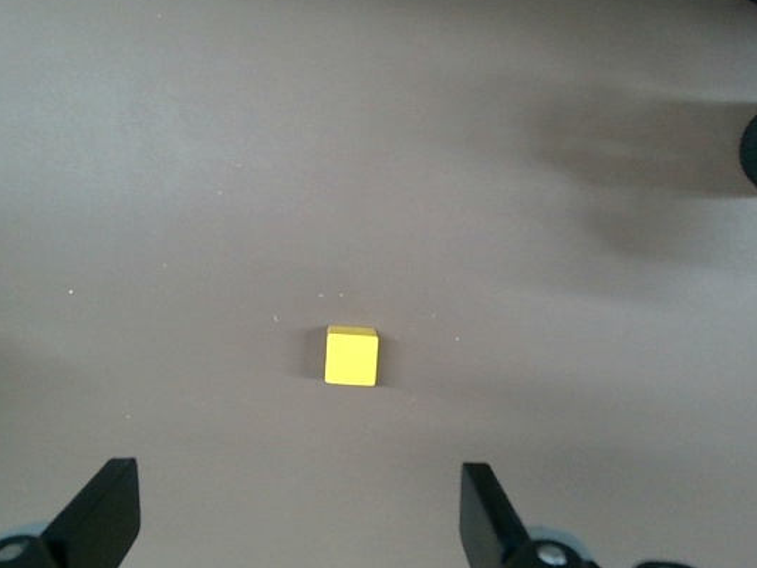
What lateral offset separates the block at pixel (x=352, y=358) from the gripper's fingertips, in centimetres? 2.5 cm right
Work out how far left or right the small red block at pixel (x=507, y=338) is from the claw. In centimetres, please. not in this picture
